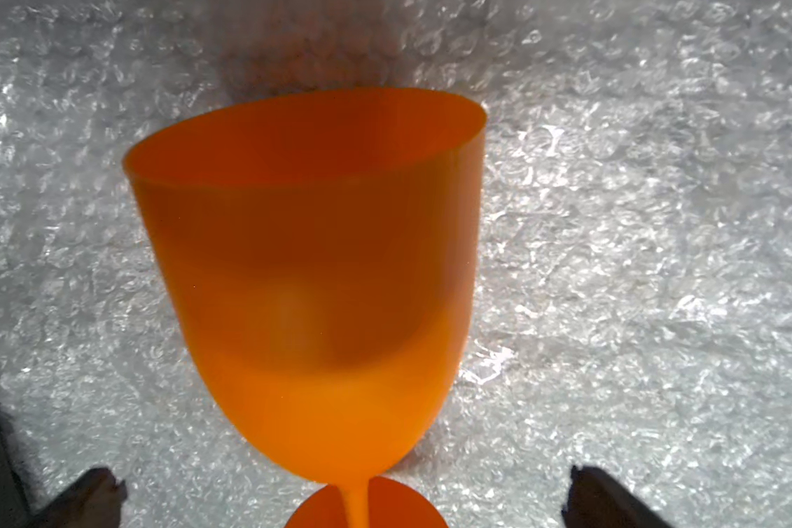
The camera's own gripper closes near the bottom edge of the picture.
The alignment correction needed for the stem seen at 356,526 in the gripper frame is 2 millimeters right and 74 millimeters down.
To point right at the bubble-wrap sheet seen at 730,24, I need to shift 108 millimeters right and 78 millimeters up.
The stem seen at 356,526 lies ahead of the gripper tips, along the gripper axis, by 44 millimeters.
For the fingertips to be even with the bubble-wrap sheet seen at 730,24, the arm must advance 82 millimeters.
